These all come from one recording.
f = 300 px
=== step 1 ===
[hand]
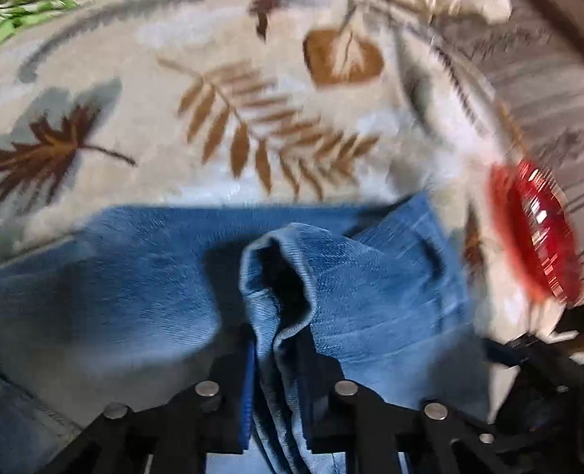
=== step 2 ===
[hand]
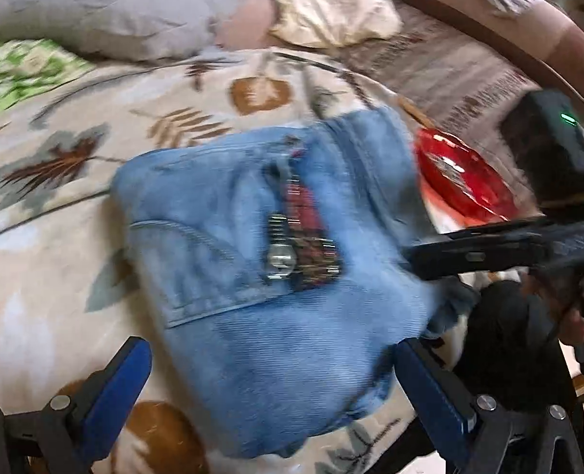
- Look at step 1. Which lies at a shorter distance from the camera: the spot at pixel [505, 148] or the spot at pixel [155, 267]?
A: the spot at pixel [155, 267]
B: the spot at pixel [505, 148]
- A
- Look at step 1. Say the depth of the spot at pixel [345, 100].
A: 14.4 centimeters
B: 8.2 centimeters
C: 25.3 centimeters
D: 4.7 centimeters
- C
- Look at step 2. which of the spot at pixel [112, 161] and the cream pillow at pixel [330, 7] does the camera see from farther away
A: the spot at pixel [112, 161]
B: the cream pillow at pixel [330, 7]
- B
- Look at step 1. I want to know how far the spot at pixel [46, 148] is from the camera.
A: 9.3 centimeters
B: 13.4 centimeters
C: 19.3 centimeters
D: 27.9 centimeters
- B
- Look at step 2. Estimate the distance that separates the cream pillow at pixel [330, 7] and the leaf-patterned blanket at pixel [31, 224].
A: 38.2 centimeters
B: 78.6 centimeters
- B
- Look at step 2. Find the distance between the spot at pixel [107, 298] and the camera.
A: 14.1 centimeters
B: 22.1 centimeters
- A
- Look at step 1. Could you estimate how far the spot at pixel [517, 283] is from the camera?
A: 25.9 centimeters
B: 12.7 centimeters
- A
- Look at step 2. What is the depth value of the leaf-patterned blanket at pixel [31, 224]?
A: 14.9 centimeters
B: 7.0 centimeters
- A
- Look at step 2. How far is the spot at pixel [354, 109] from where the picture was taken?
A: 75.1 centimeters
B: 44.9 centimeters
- B
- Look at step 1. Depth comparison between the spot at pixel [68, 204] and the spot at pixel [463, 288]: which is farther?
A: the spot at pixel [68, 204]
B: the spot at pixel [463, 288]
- B
